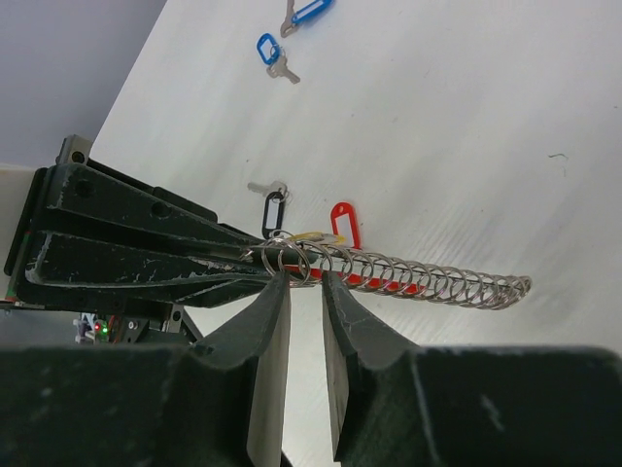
[request] teleop check: sideways distance from claw to the blue-tagged key at <268, 49>? Use millimeters.
[reply] Left by 44 mm
[request] What is the projected distance from the fingertips to the blue-tagged key at <268, 49> along the approach direction? Use millimeters.
[reply] Roughly 344 mm
